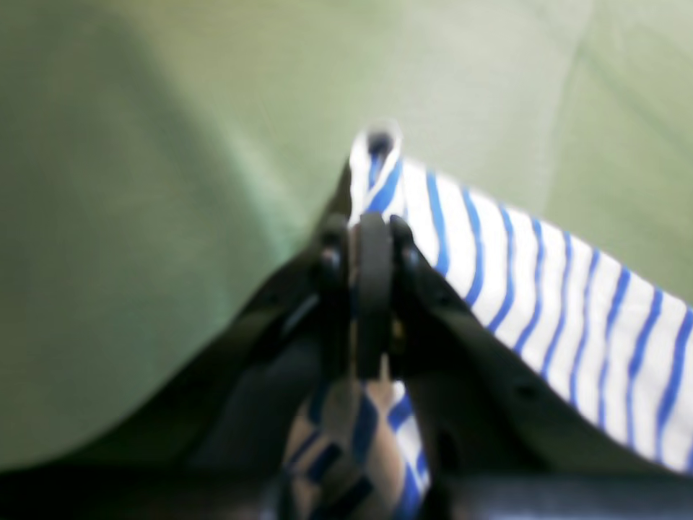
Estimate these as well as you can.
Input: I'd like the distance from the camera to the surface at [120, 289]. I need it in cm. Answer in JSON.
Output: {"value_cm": 16.3}
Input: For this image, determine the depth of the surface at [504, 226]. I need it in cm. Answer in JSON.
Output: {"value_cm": 19.7}
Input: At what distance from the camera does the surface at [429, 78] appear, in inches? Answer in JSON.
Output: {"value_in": 8.7}
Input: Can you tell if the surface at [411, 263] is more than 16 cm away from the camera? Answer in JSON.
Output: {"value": false}
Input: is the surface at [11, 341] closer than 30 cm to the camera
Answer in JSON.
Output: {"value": true}
